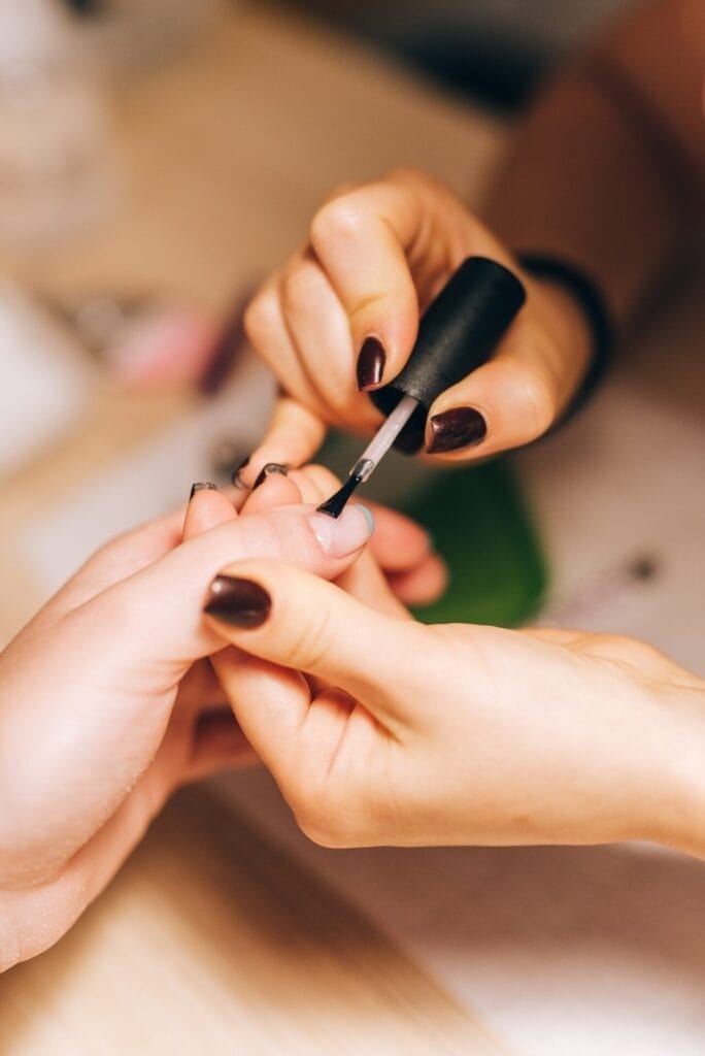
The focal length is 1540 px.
Estimate the physical length of the nail polish brush from the picture. Use millimetres. Roughly is fine.

65

Which one's nearer, the dark bracelet or the nail polish brush?

nail polish brush

Wider than 23 mm? I mean the nail polish brush. Return a boolean.

false

